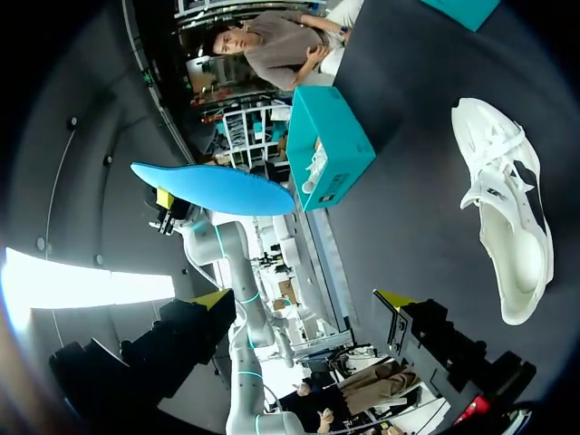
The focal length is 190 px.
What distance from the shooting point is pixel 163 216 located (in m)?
0.288

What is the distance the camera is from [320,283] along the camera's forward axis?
4.540 ft

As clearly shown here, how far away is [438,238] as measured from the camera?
31.2 cm

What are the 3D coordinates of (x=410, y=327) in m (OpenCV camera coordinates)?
(0.045, 0.044, 0.063)

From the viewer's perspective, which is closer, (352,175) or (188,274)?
(352,175)

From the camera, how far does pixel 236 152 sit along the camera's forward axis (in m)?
4.246

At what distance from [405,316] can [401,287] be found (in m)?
0.466

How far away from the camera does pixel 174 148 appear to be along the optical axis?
3299mm

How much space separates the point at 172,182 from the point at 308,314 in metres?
4.489

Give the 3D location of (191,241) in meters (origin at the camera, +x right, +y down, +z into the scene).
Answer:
(-0.297, 0.049, 0.439)

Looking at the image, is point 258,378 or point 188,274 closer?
point 258,378

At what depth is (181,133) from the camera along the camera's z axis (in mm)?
3387

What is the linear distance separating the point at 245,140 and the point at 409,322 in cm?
421.3

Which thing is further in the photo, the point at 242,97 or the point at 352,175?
the point at 242,97

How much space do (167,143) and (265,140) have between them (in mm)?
2199

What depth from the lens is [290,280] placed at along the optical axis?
4.478 metres

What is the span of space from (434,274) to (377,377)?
1.434m

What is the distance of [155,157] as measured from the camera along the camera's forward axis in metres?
2.949

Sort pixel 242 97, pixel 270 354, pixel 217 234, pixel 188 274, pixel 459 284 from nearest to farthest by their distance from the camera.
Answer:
pixel 459 284, pixel 217 234, pixel 270 354, pixel 242 97, pixel 188 274

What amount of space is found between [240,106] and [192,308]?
11.830 feet

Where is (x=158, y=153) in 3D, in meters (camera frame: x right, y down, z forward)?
(-3.058, -1.454, 2.923)

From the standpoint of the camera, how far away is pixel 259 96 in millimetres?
2773

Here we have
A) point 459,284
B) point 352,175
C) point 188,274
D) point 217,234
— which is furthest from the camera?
point 188,274
